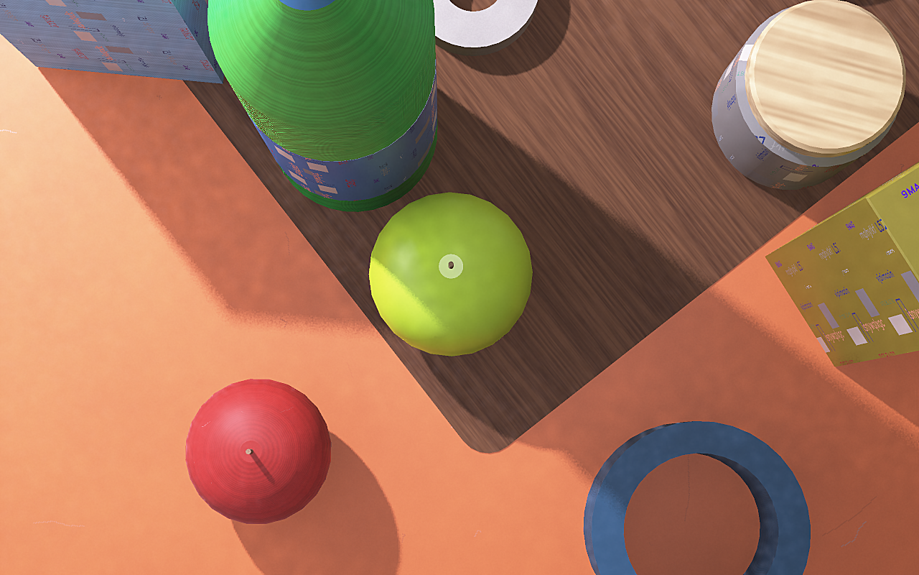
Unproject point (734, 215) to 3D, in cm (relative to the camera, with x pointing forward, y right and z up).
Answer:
(86.2, 14.5, 3.8)

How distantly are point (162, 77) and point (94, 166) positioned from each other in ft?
0.194

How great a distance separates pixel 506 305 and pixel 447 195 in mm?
63

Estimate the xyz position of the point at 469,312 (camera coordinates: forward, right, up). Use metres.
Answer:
(0.786, 0.005, -0.012)

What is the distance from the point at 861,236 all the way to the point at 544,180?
21.8 centimetres

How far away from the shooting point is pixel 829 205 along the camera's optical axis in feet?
2.834

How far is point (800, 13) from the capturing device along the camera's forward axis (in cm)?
77.3

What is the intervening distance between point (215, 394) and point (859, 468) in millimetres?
334

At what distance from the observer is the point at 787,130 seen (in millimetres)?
767

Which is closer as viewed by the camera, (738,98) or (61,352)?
(738,98)

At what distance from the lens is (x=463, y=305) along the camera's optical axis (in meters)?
0.784

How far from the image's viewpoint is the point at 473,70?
868 millimetres

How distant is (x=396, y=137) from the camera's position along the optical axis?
703 mm

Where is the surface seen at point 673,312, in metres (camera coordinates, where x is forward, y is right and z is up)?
(0.857, 0.112, -0.013)

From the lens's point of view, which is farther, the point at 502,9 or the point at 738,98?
the point at 502,9

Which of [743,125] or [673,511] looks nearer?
[743,125]

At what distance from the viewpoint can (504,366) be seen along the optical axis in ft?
2.801

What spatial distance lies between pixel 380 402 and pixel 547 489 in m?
0.098

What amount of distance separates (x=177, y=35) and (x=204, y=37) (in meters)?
0.032

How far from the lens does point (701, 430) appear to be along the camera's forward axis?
80.4 centimetres

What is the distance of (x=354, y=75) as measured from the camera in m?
0.609
